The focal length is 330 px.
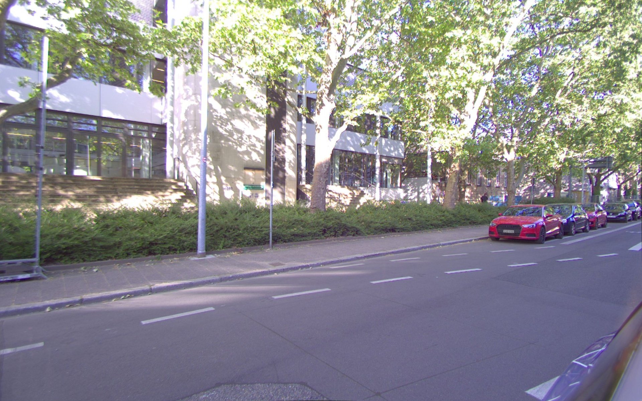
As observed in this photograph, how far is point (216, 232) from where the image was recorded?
29.4ft

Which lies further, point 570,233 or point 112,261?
point 570,233

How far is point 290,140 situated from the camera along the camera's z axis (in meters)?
19.7

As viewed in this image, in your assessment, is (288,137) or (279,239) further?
(288,137)

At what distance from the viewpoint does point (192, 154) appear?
650 inches

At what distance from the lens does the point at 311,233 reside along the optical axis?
1054cm

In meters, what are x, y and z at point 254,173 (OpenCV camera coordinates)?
(-3.39, -1.21, 18.10)

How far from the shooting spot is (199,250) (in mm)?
7941

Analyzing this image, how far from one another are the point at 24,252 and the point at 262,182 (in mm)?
12628

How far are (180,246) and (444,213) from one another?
12276 millimetres

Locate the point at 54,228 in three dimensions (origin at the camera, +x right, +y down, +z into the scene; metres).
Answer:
(-5.29, 0.61, 6.70)

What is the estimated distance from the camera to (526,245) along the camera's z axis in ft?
36.4

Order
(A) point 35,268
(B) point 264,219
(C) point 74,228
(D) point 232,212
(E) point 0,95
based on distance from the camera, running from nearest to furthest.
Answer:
(A) point 35,268 < (C) point 74,228 < (D) point 232,212 < (B) point 264,219 < (E) point 0,95

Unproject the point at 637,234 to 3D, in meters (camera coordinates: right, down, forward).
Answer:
(14.07, 1.60, 14.54)

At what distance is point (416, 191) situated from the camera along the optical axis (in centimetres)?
4399

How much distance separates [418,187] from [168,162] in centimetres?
3442

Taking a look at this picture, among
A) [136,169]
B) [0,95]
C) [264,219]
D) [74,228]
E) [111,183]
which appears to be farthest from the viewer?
[136,169]

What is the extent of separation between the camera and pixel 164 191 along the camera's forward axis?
14.7 m

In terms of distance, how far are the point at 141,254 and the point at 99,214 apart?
5.86 feet

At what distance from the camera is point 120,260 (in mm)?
7048

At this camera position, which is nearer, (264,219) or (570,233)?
(264,219)

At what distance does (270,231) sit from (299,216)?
4.75 feet

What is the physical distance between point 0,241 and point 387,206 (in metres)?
13.1
